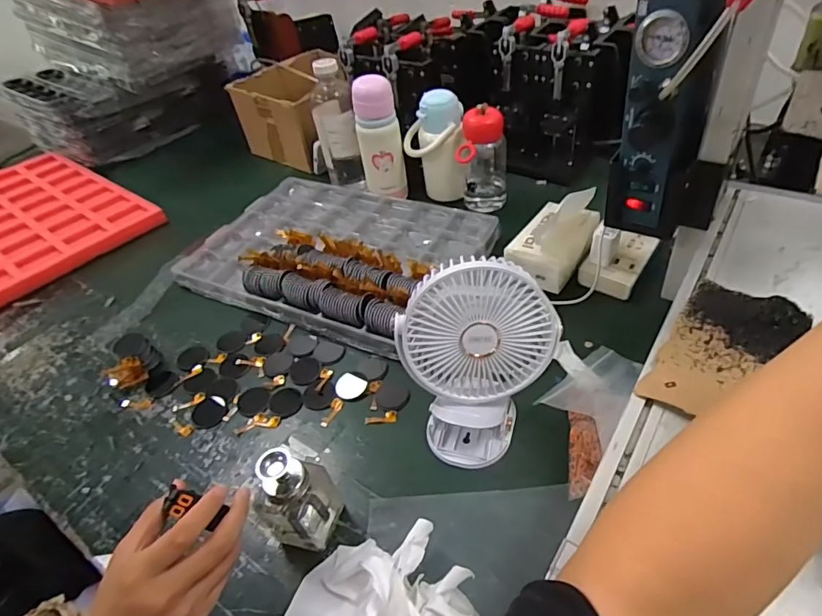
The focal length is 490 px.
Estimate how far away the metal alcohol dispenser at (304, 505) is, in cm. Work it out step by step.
Edges: (287, 448), (287, 545)
True span ≈ 9.0 cm
Span in the image = 545 − 448 = 97 px
Distance = focal length × true span ÷ span in the image = 490 × 9.0 ÷ 97 = 45.5 cm
